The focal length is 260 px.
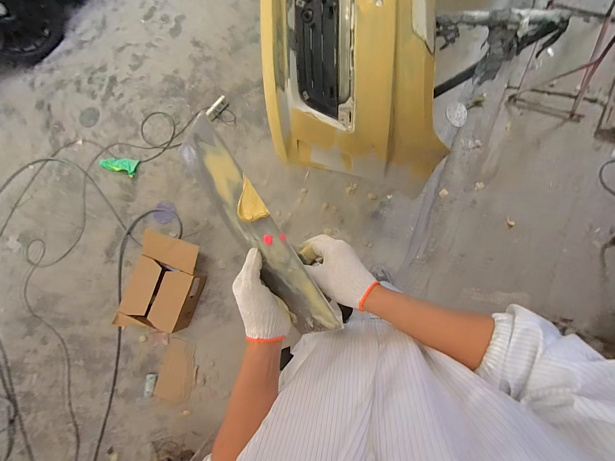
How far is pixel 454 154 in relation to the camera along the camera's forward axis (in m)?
1.509

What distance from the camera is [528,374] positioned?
278 millimetres

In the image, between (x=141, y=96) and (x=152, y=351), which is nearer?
(x=152, y=351)

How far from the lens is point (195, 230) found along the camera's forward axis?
5.077 feet

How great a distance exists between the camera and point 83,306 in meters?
1.470

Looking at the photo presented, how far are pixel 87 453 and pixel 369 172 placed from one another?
1984mm

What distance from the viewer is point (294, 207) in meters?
1.531

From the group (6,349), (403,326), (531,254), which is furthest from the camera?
(6,349)

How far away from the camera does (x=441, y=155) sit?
0.790 meters

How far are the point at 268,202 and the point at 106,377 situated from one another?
1306 mm

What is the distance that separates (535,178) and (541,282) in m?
0.559

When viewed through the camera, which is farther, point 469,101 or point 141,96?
point 141,96

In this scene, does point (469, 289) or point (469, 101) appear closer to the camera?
point (469, 289)

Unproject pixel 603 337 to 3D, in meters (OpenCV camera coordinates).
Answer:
(1.386, 0.503, 1.217)

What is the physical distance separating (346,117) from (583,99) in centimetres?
165.2

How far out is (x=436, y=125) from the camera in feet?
4.990

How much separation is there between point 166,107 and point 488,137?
6.454 feet

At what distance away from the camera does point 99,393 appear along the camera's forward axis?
4.670 feet

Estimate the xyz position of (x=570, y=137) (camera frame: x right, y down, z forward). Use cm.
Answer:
(144.8, -51.3, 142.9)

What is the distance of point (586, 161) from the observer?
1392 millimetres

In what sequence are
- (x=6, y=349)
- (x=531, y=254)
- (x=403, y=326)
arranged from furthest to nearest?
(x=6, y=349) → (x=531, y=254) → (x=403, y=326)

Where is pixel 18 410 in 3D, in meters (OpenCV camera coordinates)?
(-1.566, 0.977, 1.411)

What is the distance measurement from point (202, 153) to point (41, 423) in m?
2.035
